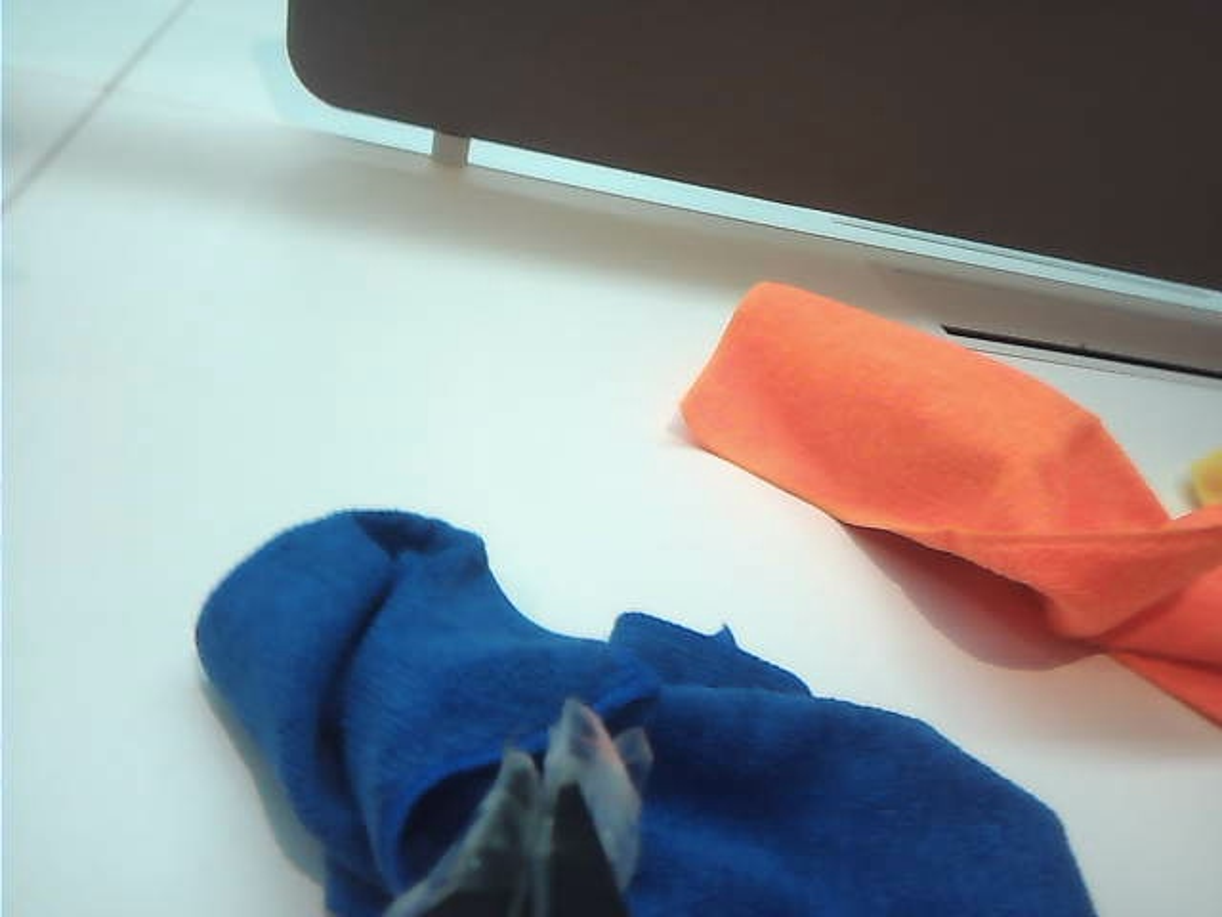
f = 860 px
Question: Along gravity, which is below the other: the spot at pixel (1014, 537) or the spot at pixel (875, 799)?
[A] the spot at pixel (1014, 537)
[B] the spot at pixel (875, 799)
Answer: B

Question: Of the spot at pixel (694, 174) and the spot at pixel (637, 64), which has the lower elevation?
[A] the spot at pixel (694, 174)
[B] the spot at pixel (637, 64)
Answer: A

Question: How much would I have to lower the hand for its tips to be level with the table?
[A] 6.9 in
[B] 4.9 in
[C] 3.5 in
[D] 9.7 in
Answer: B

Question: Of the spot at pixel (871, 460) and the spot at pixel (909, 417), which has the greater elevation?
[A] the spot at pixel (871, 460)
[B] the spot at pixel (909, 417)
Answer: B

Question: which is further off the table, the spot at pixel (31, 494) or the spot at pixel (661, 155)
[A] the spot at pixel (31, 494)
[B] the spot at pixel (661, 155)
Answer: B

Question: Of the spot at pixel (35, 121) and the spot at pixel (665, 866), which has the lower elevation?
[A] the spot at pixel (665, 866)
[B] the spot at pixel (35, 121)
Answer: B

